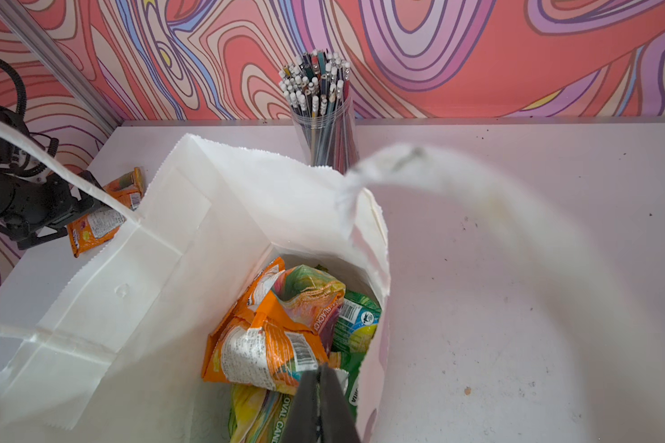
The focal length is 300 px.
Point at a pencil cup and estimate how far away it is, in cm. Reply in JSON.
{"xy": [326, 133], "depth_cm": 40.3}
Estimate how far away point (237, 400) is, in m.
0.275
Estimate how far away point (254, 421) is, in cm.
25.4
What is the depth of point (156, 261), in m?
0.223
